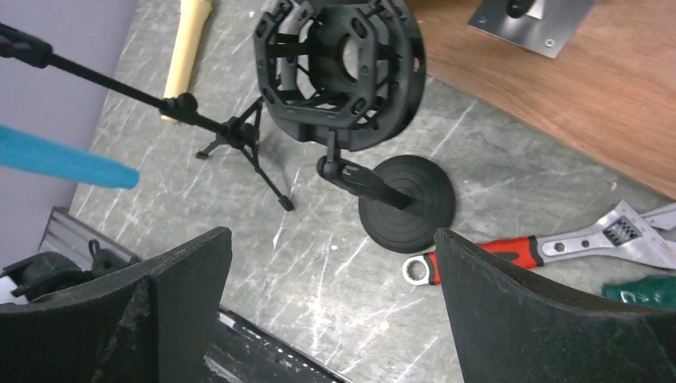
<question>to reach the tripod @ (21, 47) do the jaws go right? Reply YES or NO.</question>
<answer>NO.</answer>
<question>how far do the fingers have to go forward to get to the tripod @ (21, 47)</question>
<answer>Approximately 148 millimeters.</answer>
